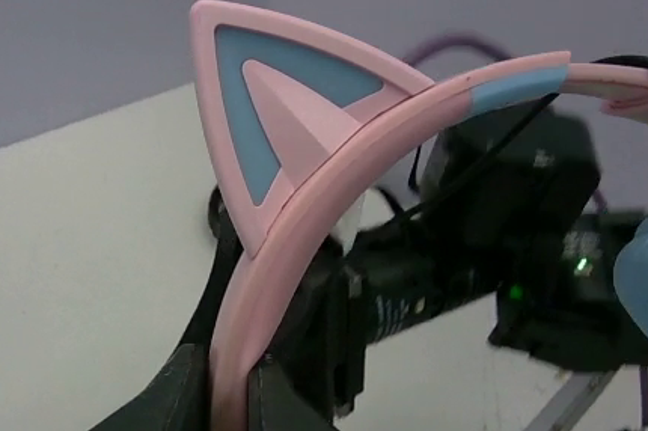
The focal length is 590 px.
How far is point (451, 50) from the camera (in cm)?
75.9
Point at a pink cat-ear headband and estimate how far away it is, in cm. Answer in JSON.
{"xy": [308, 109], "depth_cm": 11.7}
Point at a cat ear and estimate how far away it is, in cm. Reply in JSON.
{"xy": [287, 86], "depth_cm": 11.7}
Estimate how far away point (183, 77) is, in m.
0.937
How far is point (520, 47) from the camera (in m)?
0.695
